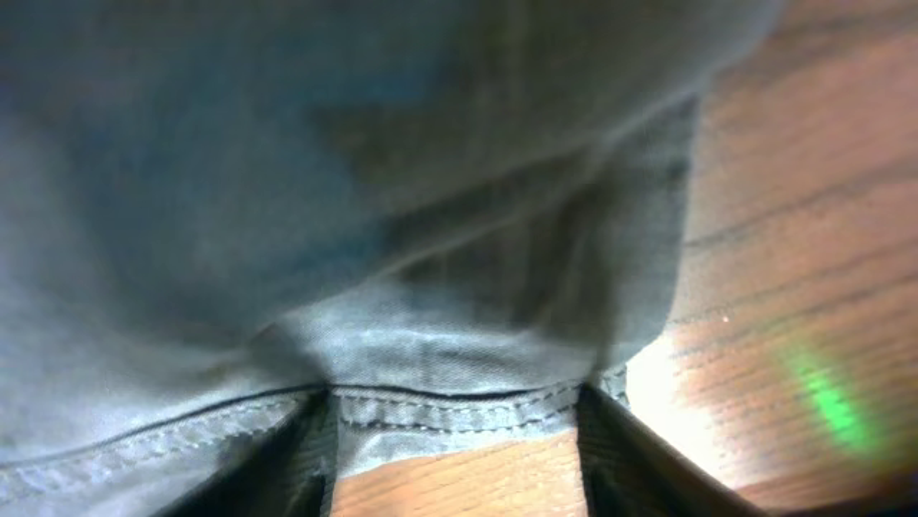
Depth of the grey cloth at pixel column 342, row 194 from the viewer? A rough figure will do. Use a full sentence. From the viewpoint of this photo, the grey cloth at pixel column 342, row 194 is 0.07 m away.
Side of the grey cloth at pixel column 342, row 194 with respect to the end effector: left or right? Use a full sentence. Relative to the gripper, the grey cloth at pixel column 342, row 194 is on the left.
